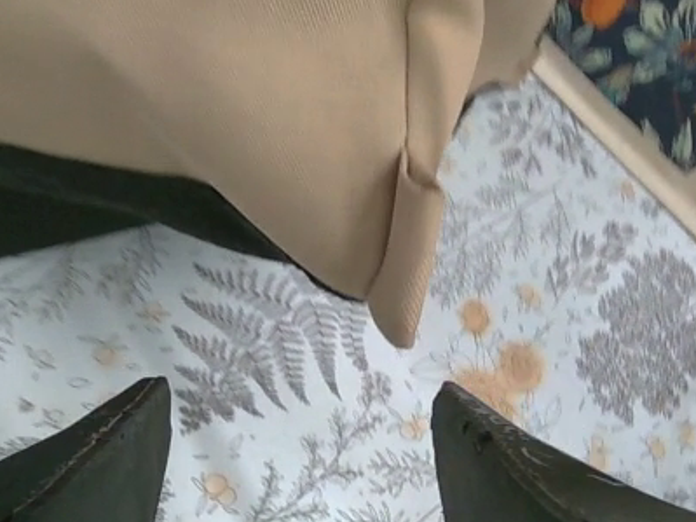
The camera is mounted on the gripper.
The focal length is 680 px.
distance from camera to pixel (292, 487) (centimeters) = 31.5
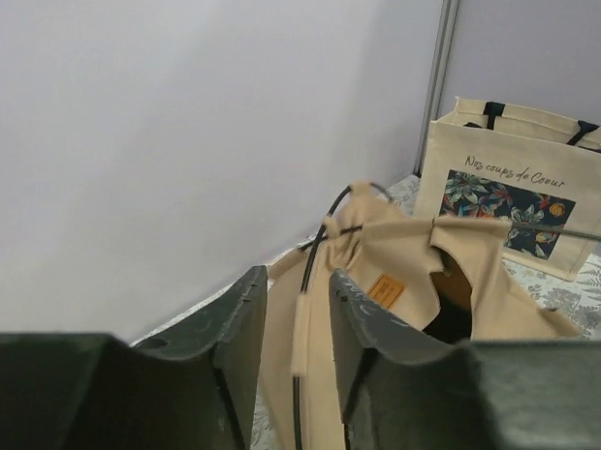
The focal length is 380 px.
distance from camera to pixel (249, 127) (centimeters) = 62.9
